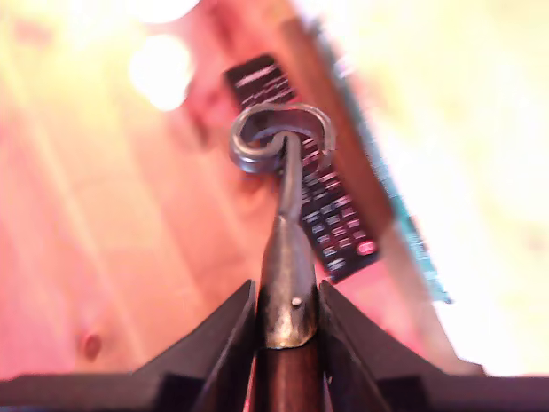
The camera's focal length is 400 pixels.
the spot at (x=89, y=79) depth from viewpoint (cm)	30
the spot at (x=209, y=241) depth from viewpoint (cm)	30
depth to the opener at (x=288, y=250) (cm)	12
depth to the spot at (x=168, y=169) (cm)	30
